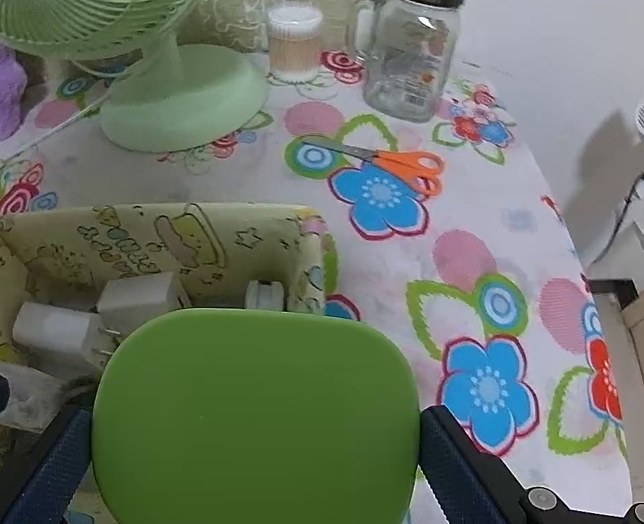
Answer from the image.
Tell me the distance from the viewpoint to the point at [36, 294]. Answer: The point at [36, 294] sits about 0.229 metres away.
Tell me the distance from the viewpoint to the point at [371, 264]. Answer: The point at [371, 264] sits about 0.301 metres away.
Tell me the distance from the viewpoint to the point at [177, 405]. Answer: The point at [177, 405] sits about 0.101 metres away.
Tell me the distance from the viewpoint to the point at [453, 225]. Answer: The point at [453, 225] sits about 0.327 metres away.
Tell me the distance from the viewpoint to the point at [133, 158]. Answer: The point at [133, 158] sits about 0.346 metres away.
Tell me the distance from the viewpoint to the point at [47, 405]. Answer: The point at [47, 405] sits about 0.163 metres away.
